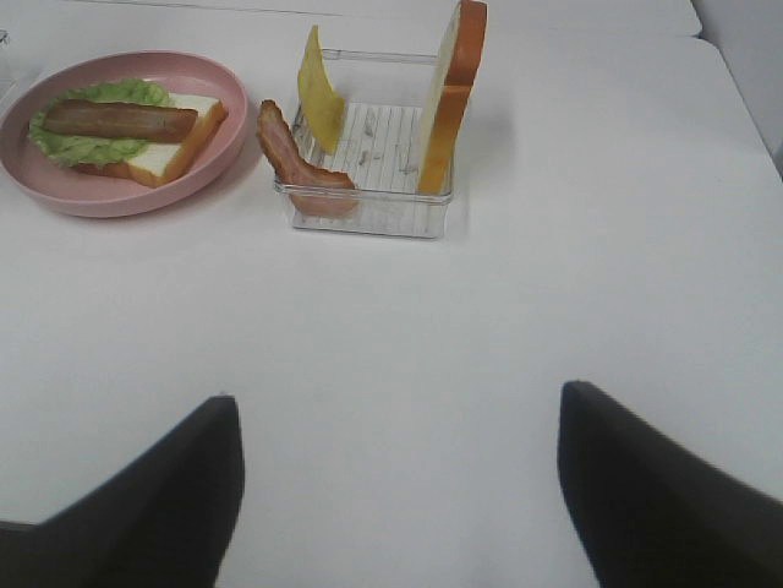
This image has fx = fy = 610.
gripper-frame up/down to the bread slice at (460,45) (m; positive means down): -0.07
fingertip plane to the bread slice at (460,45) (m): 0.34
the bread slice at (460,45) left-right relation to gripper: right
